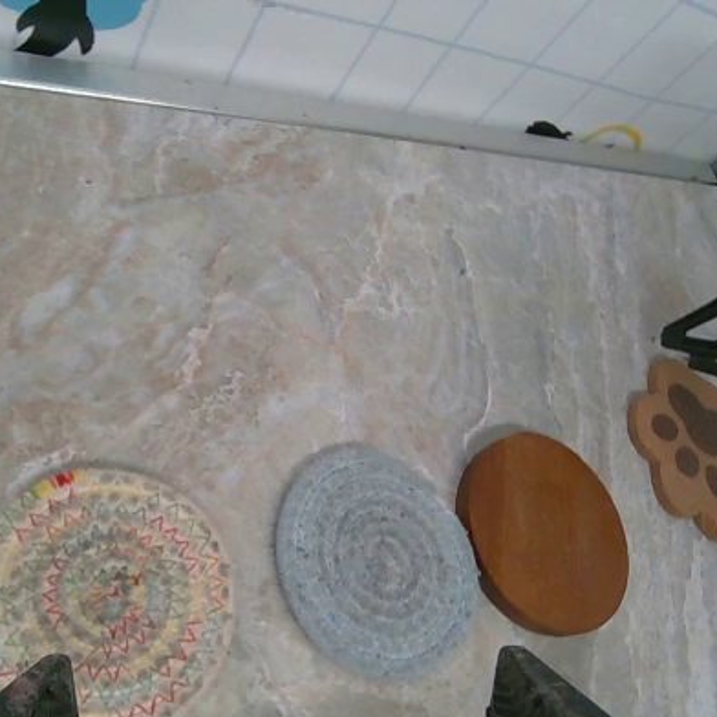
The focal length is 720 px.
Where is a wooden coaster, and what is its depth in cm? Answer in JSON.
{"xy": [542, 531], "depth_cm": 37.5}
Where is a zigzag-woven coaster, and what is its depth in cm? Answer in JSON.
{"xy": [97, 595], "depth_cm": 27.4}
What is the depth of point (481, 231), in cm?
46.6
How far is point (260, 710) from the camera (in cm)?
29.0
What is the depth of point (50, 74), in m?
0.39
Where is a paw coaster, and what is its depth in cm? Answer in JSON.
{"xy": [694, 449], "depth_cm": 46.4}
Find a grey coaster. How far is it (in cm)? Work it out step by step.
Position in the image: (377, 558)
Endpoints: (303, 460), (439, 664)
Apparent size = √((439 - 303)² + (664 - 460)²) = 245 px
Physical size ≈ 11.2 cm
Depth = focal length · physical size / apparent size = 720 · 11.2 / 245 = 32.9 cm
